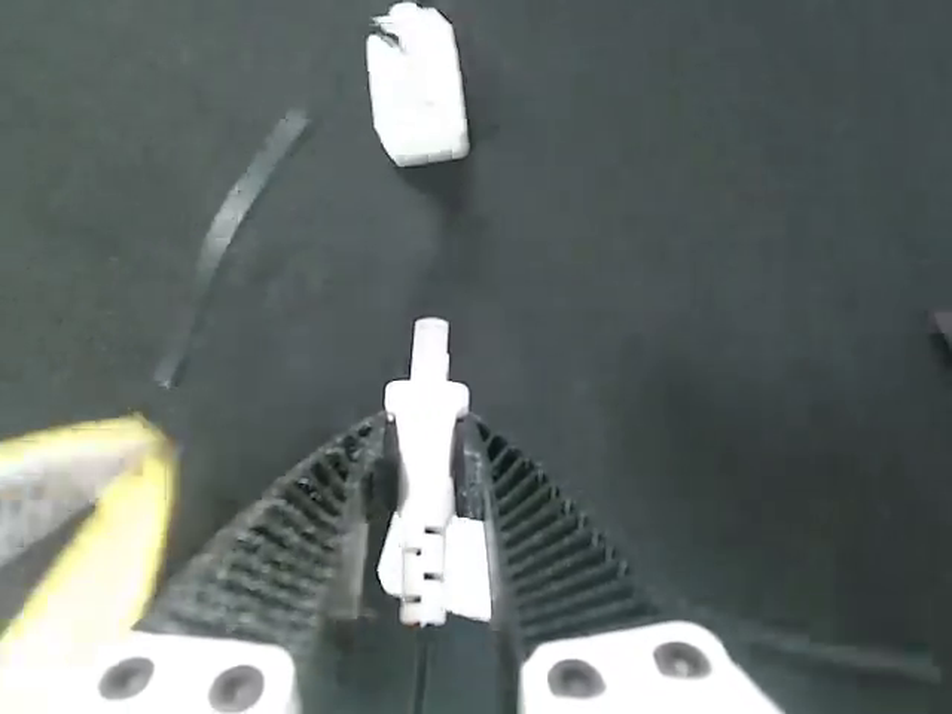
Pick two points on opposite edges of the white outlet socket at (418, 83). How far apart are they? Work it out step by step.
Actual size ~ 3.2 cm
Endpoints: (370, 89), (461, 78)
Size in pixels = sqrt((461 - 370)**2 + (89 - 78)**2) = 92 px
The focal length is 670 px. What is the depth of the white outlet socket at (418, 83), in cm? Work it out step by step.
Depth = focal length * actual size / size in pixels = 670 * 3.2 / 92 = 23.3 cm
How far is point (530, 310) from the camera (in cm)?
23.7
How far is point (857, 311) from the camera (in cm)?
22.9
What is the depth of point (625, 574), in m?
0.089
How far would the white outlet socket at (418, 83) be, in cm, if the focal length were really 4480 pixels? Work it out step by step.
Depth = focal length * actual size / size in pixels = 4480 * 3.2 / 92 = 155.8 cm
